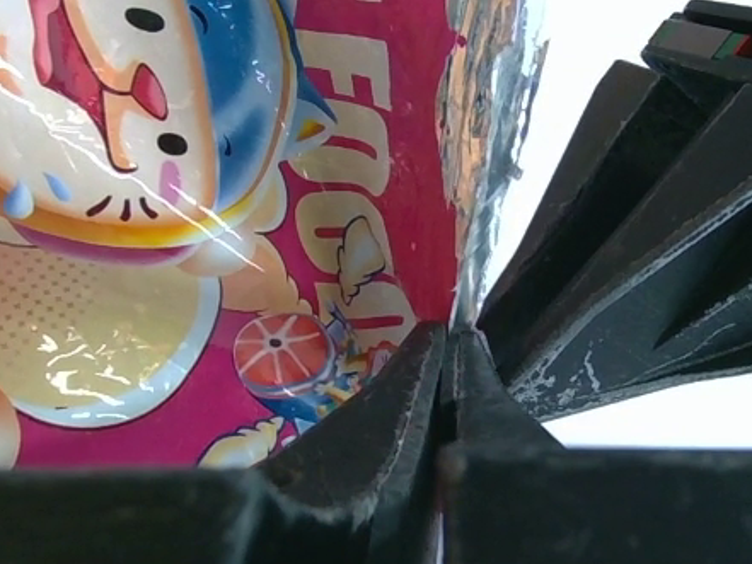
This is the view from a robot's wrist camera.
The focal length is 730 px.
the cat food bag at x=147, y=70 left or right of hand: left
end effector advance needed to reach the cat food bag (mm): 37
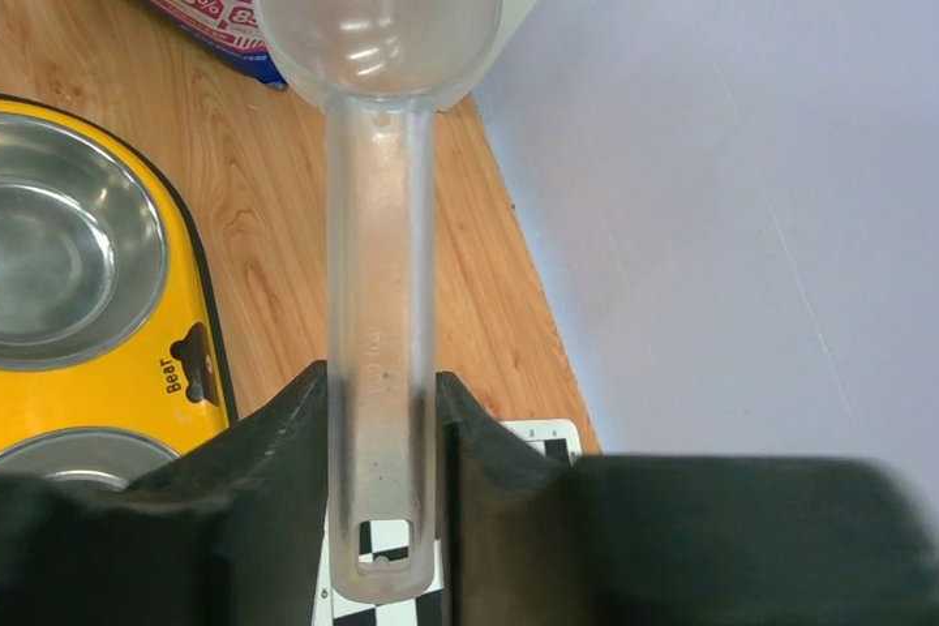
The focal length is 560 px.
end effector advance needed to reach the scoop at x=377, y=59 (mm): 37
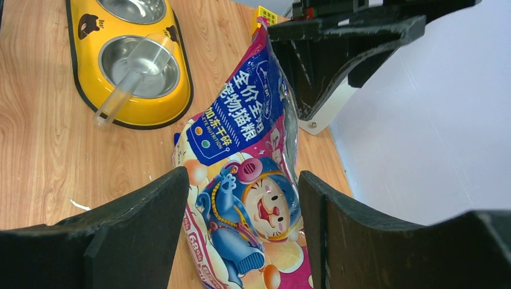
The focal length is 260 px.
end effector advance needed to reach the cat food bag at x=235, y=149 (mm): 131
